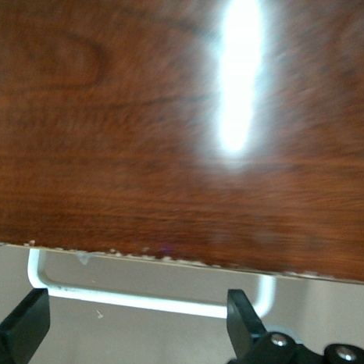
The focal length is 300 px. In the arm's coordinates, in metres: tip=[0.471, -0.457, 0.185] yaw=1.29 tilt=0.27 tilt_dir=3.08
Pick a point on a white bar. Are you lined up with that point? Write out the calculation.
White bar: pixel (154, 302)
Where the gripper would land: (145, 294)
Offset right in the image: about 0.006 m
Offset up in the image: about -0.006 m
Image right, in the arm's axes = (cos(yaw), sin(yaw)) = (cos(1.29), sin(1.29)) = (0.277, 0.961)
Image up, in the arm's axes = (-sin(yaw), cos(yaw)) = (-0.961, 0.277)
Move = offset right * image right + offset up * image up = 0.006 * (0.277, 0.961) + (-0.006) * (-0.961, 0.277) = (0.007, 0.004) m
Goal = tip + move = (0.471, -0.457) + (0.007, 0.004) = (0.478, -0.453) m
Distance to move = sqrt(0.007^2 + 0.004^2) = 0.008 m
Lined up (within 0.02 m)? 0.008 < 0.02, so yes
